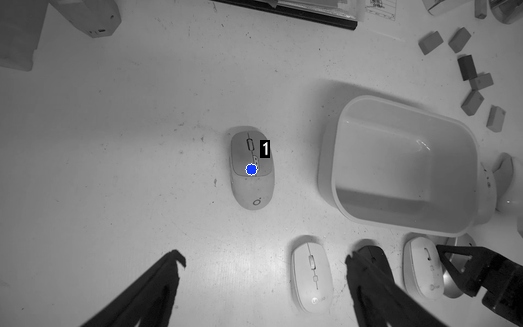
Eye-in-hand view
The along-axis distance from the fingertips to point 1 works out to 0.15 metres.
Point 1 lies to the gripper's left.
